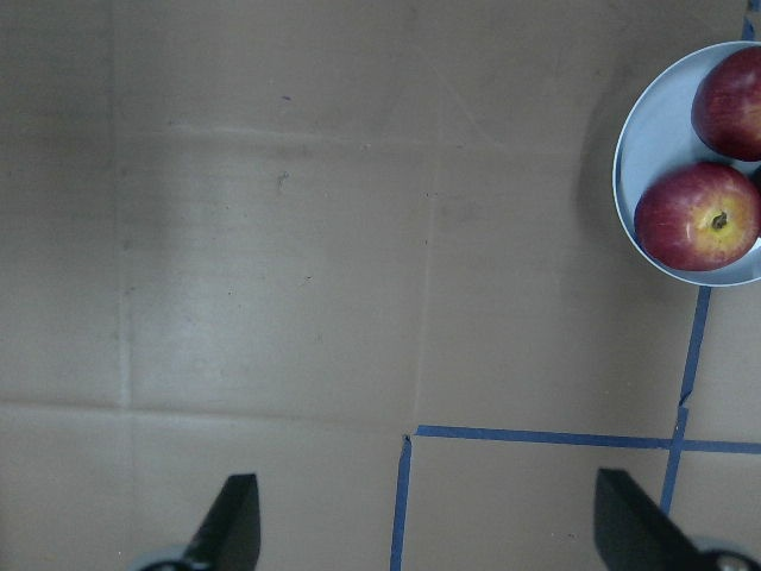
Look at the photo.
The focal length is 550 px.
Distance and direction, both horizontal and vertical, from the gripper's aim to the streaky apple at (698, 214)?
right 20.2 cm and up 8.4 cm
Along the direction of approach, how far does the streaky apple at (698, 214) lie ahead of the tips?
22.9 cm
